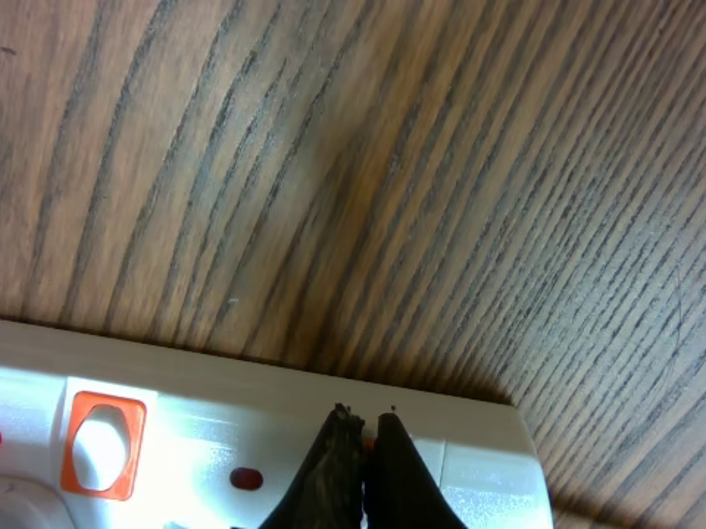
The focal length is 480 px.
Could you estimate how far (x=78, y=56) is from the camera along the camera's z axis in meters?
0.097

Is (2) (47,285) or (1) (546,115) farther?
(2) (47,285)

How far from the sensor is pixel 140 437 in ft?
0.334

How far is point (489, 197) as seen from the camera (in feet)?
0.331

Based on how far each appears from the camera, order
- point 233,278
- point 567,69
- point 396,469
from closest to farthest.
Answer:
point 396,469, point 567,69, point 233,278

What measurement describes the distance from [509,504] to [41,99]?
0.130 meters

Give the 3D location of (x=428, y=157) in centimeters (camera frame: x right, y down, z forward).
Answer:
(1.6, -2.2, 9.9)

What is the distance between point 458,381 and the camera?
0.385 ft

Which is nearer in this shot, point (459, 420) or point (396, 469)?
point (396, 469)

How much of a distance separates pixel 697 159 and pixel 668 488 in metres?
0.089

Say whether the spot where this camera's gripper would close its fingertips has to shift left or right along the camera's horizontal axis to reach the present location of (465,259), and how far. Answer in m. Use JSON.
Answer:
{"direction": "right", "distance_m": 0.021}

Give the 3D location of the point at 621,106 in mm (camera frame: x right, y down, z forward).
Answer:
(54, -32, 92)

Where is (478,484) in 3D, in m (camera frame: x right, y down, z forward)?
(0.027, 0.047, 0.100)

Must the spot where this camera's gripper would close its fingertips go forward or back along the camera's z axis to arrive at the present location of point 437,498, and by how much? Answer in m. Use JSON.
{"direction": "back", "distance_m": 0.034}

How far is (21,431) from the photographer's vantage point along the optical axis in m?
0.102

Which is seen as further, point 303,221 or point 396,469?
point 303,221

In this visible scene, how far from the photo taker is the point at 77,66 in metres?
0.098

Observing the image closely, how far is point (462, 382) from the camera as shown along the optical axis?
0.385ft

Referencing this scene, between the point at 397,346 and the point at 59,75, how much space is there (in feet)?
0.303

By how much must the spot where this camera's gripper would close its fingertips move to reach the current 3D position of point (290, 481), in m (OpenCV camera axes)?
(-0.017, 0.011, 0.007)

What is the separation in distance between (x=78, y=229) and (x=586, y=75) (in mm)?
113

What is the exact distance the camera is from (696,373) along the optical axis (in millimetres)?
112

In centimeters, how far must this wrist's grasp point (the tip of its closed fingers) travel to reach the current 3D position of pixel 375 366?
2.4

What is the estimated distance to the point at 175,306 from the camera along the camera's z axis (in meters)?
0.115

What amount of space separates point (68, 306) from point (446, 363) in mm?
92

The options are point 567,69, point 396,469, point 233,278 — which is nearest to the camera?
point 396,469

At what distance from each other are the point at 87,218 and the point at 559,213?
0.104m
